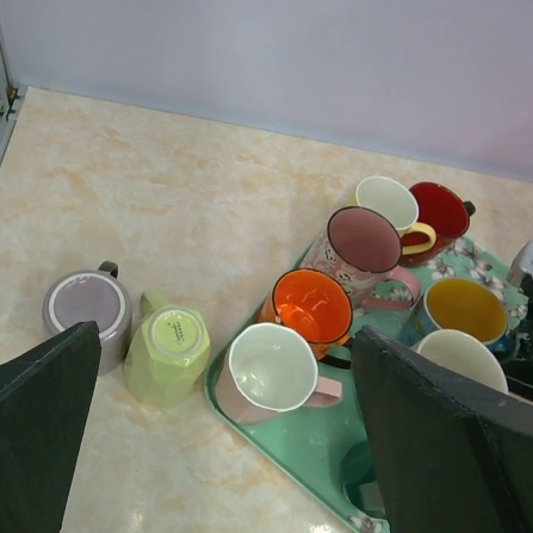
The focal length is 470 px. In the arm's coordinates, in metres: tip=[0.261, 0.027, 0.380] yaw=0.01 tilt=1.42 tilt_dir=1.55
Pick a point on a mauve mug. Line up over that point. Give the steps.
Mauve mug: pixel (87, 295)
Where the gripper would land: (148, 487)
Offset right in the image ~ -0.077 m
Offset up in the image ~ 0.156 m
Image right, in the arm's axes = (cos(yaw), sin(yaw)) = (cos(0.01), sin(0.01)) = (1.000, 0.010)
Image up, in the arm's axes = (-sin(yaw), cos(yaw)) = (-0.010, 1.000)
Move = offset right * image right + offset up * image up = -0.077 * (1.000, 0.010) + 0.156 * (-0.010, 1.000) = (-0.079, 0.155) m
Target = tip + move = (0.261, 0.027) + (-0.079, 0.155) = (0.182, 0.182) m
Distance to move = sqrt((-0.079)**2 + 0.155**2) = 0.174 m
Lined up before moving (within 0.02 m)? 0.174 >= 0.02, so no
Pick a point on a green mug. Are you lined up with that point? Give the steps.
Green mug: pixel (169, 351)
Where the gripper would land: (148, 487)
Offset right in the image ~ 0.003 m
Offset up in the image ~ 0.097 m
Image right, in the arm's axes = (cos(yaw), sin(yaw)) = (cos(0.01), sin(0.01)) = (1.000, 0.010)
Image up, in the arm's axes = (-sin(yaw), cos(yaw)) = (-0.010, 1.000)
Move = offset right * image right + offset up * image up = 0.003 * (1.000, 0.010) + 0.097 * (-0.010, 1.000) = (0.002, 0.097) m
Target = tip + move = (0.261, 0.027) + (0.002, 0.097) = (0.263, 0.124) m
Distance to move = sqrt(0.002**2 + 0.097**2) = 0.097 m
Lined up (within 0.02 m)? 0.097 >= 0.02, so no
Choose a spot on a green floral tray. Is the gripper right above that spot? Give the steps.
Green floral tray: pixel (310, 442)
Where the gripper would land: (148, 487)
Offset right in the image ~ 0.171 m
Offset up in the image ~ 0.050 m
Image right, in the arm's axes = (cos(yaw), sin(yaw)) = (cos(0.01), sin(0.01)) = (1.000, 0.010)
Image up, in the arm's axes = (-sin(yaw), cos(yaw)) = (-0.010, 1.000)
Move = offset right * image right + offset up * image up = 0.171 * (1.000, 0.010) + 0.050 * (-0.010, 1.000) = (0.171, 0.052) m
Target = tip + move = (0.261, 0.027) + (0.171, 0.052) = (0.432, 0.079) m
Distance to move = sqrt(0.171**2 + 0.052**2) = 0.179 m
Lined up (within 0.02 m)? 0.179 >= 0.02, so no
